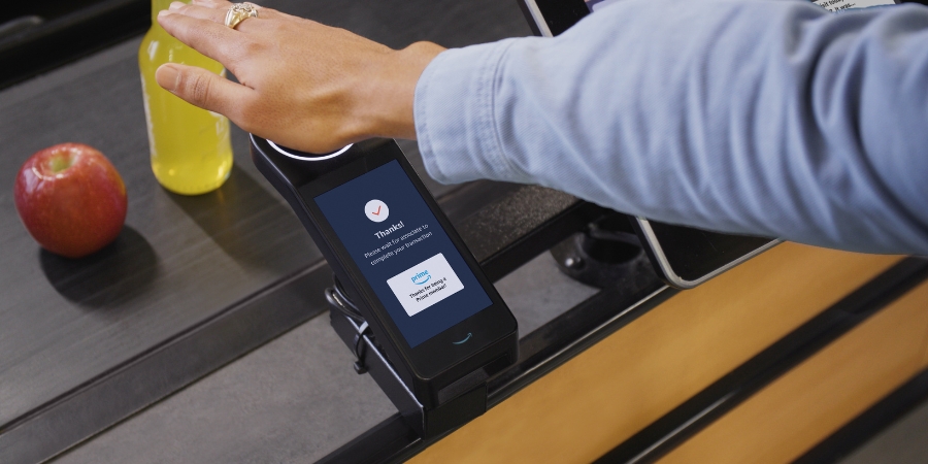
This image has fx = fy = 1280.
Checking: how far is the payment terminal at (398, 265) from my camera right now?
Estimated at 83.3 centimeters.

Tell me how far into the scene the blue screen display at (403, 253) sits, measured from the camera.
Maybe 83.7 centimeters.

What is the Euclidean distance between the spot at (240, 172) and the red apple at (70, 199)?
I get 16.8 centimeters.

